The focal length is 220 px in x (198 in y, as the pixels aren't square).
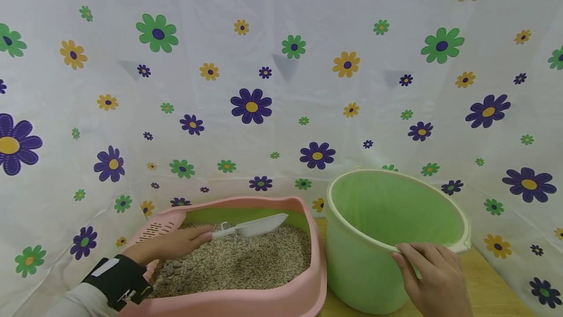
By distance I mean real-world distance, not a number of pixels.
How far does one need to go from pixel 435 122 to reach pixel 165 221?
2.504 feet

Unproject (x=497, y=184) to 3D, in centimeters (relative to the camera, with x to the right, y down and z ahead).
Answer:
(55.3, 7.9, 60.2)

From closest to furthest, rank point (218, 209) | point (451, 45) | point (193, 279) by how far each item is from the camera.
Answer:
point (451, 45), point (193, 279), point (218, 209)

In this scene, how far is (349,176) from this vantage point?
563 millimetres

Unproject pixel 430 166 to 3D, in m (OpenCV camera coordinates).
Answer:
(0.403, 0.028, 0.650)

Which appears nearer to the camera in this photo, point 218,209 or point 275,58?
point 275,58

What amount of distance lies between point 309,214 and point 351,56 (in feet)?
1.361

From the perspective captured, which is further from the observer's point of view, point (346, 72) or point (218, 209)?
point (218, 209)

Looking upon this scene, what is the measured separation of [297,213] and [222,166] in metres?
0.270

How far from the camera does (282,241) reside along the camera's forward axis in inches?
25.87

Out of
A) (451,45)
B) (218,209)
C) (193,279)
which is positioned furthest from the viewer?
(218,209)

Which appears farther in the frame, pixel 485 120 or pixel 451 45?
pixel 485 120

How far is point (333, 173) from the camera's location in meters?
0.666

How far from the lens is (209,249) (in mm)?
627

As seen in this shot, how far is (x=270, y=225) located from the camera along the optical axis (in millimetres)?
466

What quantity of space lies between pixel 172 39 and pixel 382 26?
420 mm

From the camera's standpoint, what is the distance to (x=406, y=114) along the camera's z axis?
0.561m

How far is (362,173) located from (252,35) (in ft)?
1.375

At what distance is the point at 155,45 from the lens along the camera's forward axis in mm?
459

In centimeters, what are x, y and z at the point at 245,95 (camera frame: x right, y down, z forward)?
(-10.4, -15.9, 51.7)

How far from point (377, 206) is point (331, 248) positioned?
0.578 feet

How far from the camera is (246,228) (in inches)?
18.24

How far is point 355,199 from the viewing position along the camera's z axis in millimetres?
580
